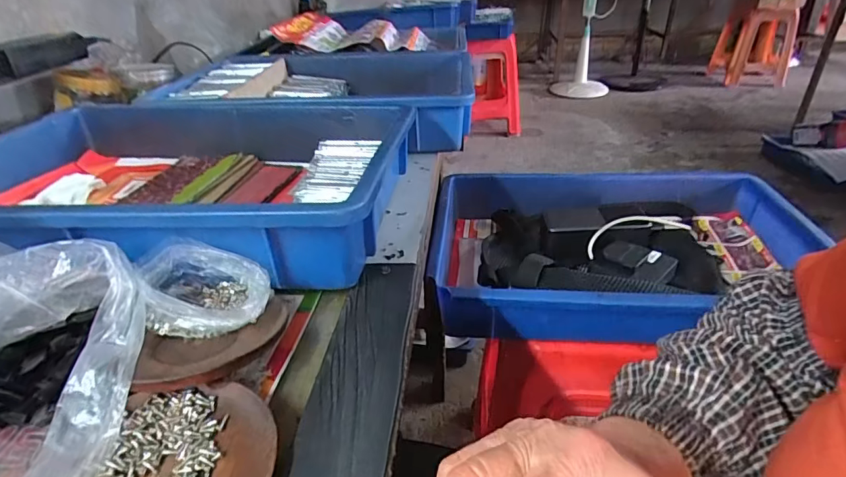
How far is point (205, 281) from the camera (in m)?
0.300
